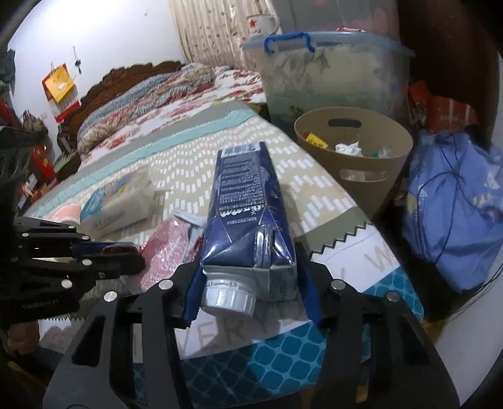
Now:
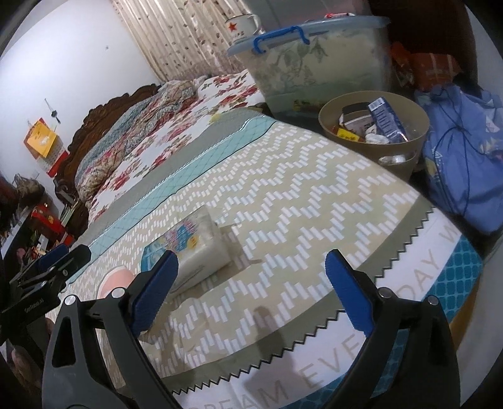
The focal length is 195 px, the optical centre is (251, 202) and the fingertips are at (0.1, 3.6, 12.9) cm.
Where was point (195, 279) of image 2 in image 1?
[116, 223]
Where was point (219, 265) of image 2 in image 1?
[137, 217]
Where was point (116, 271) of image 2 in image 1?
[70, 206]
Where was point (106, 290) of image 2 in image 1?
[55, 216]
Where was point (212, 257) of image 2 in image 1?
[131, 206]
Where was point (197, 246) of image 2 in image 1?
[123, 193]
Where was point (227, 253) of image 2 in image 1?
[147, 209]
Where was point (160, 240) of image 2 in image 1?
[106, 186]
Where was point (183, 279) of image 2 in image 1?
[107, 220]
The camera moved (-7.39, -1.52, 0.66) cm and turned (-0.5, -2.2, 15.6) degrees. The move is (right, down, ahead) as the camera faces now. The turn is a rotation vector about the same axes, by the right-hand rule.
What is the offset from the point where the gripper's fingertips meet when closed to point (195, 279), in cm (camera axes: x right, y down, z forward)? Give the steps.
Match in image 1: (116, 223)
Lens distortion: too large to triangulate
Depth ~ 17.1 cm
Right of the camera ~ -5.4 cm
Down from the camera ~ 7.4 cm
Offset = (right, down, depth) - fingertips = (-5.4, 7.4, 17.1) - (0.1, 3.6, 12.9) = (-5.5, 3.8, 4.2) cm
Would closing now pinch that exact spot? no
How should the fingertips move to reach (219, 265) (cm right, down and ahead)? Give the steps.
Match in image 1: (137, 217)
Lens distortion: too large to triangulate
Depth ~ 17.5 cm
Right of the camera ~ -3.0 cm
Down from the camera ~ 5.9 cm
Offset = (right, down, depth) - fingertips = (-3.0, 5.9, 17.5) - (0.1, 3.6, 12.9) = (-3.1, 2.3, 4.6) cm
Would closing now pinch that exact spot? no
